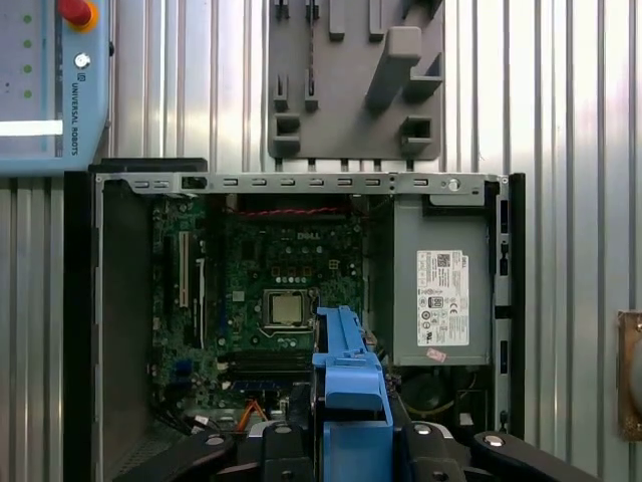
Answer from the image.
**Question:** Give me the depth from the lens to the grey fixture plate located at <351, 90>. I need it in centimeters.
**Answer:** 47.0

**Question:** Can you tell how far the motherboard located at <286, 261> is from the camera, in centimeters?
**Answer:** 46.1

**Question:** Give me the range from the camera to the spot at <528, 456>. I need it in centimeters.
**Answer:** 10.0

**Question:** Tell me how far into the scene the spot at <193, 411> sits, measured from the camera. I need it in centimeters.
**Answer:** 44.7

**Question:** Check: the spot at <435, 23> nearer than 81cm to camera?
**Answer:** Yes.

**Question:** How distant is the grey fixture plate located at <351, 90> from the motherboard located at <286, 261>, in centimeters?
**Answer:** 21.6

